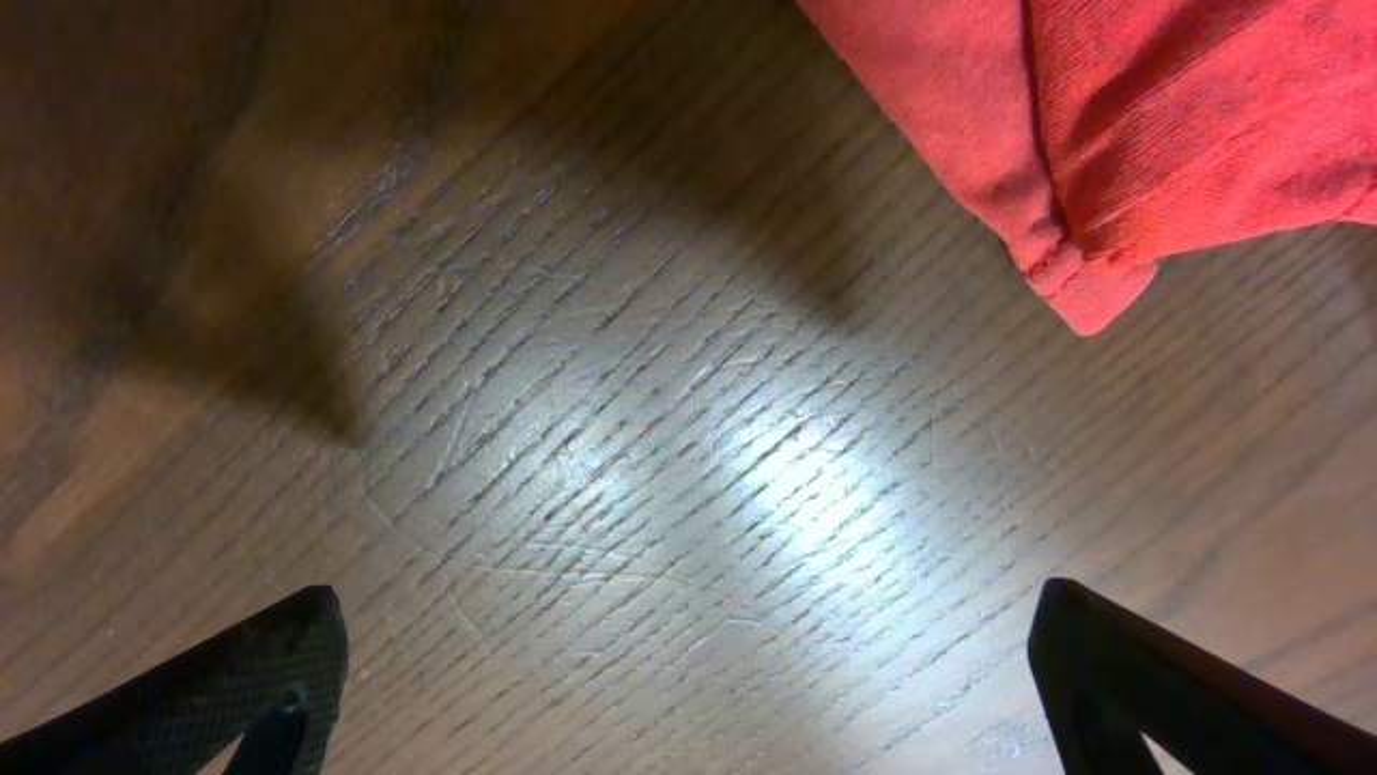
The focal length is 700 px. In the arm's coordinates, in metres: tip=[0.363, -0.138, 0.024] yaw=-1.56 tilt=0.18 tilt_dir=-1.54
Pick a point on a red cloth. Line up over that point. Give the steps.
Red cloth: pixel (1188, 143)
Where the gripper would land: (648, 497)
Error right in the image ≈ 0.074 m
Error up in the image ≈ 0.062 m
Image right, in the arm's axes = (cos(yaw), sin(yaw)) = (cos(-1.56), sin(-1.56)) = (0.011, -1.000)
Image up, in the arm's axes = (-sin(yaw), cos(yaw)) = (1.000, 0.011)
Move = error right × image right + error up × image up = 0.074 × (0.011, -1.000) + 0.062 × (1.000, 0.011) = (0.063, -0.073) m
Target = tip + move = (0.363, -0.138) + (0.063, -0.073) = (0.426, -0.211) m
Distance to move = √(0.063² + (-0.073)²) = 0.096 m
Lined up before moving (within 0.02 m)? 0.096 ≥ 0.02, so no
